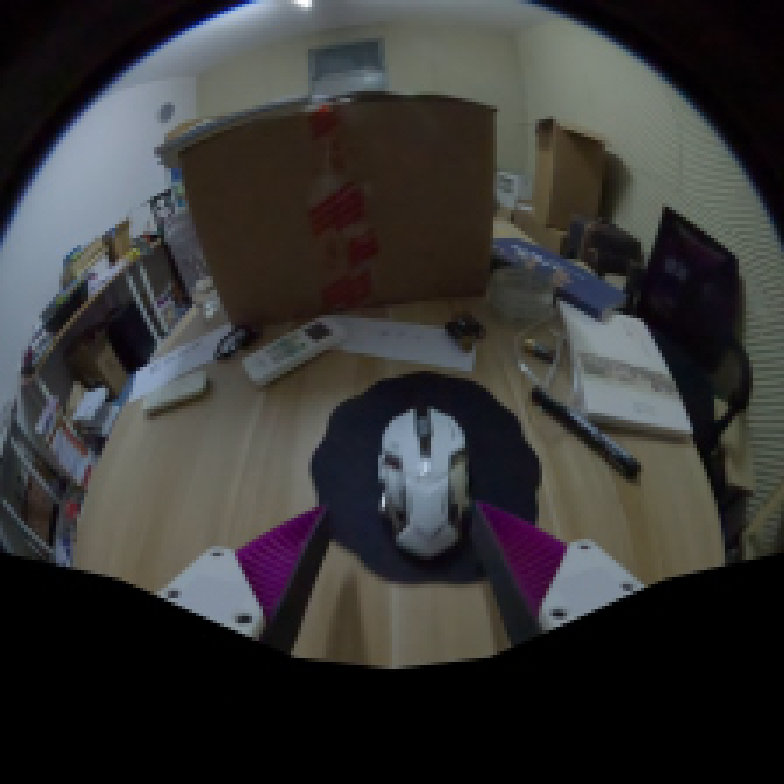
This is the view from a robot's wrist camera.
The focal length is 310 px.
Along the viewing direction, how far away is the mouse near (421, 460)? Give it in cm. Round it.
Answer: 22 cm
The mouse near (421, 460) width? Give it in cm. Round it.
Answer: 6 cm
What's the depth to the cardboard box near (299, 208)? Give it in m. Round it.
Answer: 0.32 m
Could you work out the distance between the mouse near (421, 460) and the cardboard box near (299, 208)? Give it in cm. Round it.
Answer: 32 cm
